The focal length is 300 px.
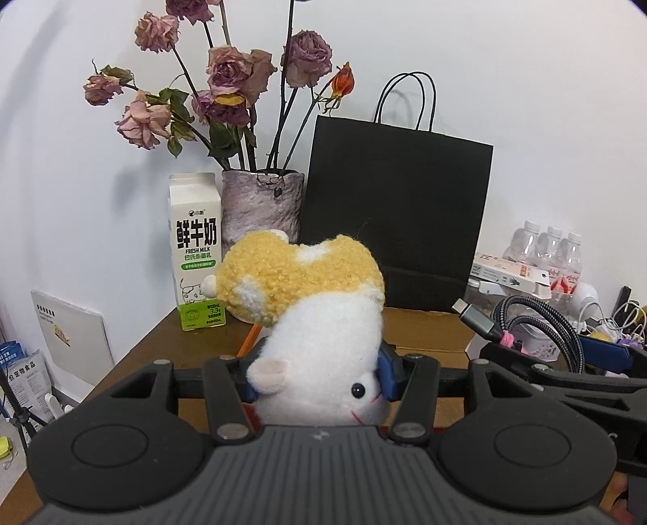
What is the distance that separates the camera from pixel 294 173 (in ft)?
1.37

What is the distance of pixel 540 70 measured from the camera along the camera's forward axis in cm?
37.4

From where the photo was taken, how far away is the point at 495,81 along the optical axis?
1.330ft

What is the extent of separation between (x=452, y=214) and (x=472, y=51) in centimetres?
33.5

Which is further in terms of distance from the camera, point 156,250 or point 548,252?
point 156,250

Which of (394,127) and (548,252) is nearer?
(394,127)

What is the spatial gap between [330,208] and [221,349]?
0.837ft

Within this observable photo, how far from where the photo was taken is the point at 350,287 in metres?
0.15

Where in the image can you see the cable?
(538, 323)

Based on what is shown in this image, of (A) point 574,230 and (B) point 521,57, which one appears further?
(A) point 574,230

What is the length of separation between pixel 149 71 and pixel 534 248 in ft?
2.84

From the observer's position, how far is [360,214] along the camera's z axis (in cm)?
41.3

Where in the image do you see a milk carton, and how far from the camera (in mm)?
[196,250], 405 mm

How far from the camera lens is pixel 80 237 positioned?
0.61 metres

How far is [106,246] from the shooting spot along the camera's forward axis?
1.986 feet

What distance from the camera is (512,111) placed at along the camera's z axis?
41.9 centimetres

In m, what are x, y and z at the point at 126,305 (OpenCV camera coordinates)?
(-0.503, 0.093, 0.655)

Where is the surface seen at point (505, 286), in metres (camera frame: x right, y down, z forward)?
(0.288, 0.028, 0.410)

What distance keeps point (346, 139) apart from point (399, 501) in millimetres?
409
